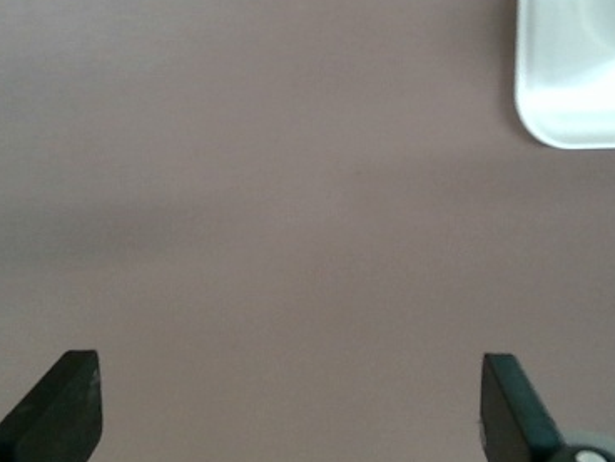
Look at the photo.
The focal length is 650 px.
From the end effector fingertips to the tray @ (559, 94) it is 27 centimeters.
